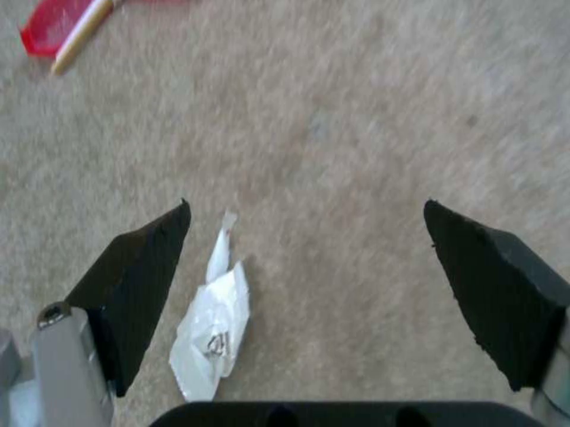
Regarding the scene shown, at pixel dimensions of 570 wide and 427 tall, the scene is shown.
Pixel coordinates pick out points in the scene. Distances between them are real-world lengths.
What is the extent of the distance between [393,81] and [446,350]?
0.512 ft

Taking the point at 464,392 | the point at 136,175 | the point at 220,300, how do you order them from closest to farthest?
the point at 464,392, the point at 220,300, the point at 136,175

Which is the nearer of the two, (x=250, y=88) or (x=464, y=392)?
(x=464, y=392)

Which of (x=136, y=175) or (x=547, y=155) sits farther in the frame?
(x=136, y=175)

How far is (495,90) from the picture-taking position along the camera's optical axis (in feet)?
0.692

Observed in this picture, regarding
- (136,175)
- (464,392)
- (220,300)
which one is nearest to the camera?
(464,392)

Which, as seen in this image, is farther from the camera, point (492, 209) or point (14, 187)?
point (14, 187)

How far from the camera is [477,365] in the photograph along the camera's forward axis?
18.2cm

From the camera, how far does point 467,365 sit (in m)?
0.183

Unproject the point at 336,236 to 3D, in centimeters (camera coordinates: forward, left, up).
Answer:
(22.4, -4.0, -1.4)

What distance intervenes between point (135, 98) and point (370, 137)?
0.244 m

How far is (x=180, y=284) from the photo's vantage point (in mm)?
254

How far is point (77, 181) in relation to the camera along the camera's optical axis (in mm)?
306

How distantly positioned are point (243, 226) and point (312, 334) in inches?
3.41

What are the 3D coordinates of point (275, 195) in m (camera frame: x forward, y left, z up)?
(0.244, 0.008, 0.011)

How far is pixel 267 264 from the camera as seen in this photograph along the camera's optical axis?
9.22 inches

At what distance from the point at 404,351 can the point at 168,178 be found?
228 millimetres

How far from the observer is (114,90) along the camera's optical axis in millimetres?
318

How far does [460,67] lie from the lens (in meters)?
0.222

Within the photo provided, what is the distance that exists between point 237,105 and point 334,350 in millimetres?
182

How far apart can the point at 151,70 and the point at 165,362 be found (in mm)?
224

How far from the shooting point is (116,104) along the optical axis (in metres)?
0.313

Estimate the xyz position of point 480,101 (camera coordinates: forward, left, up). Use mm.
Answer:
(212, -144, 61)
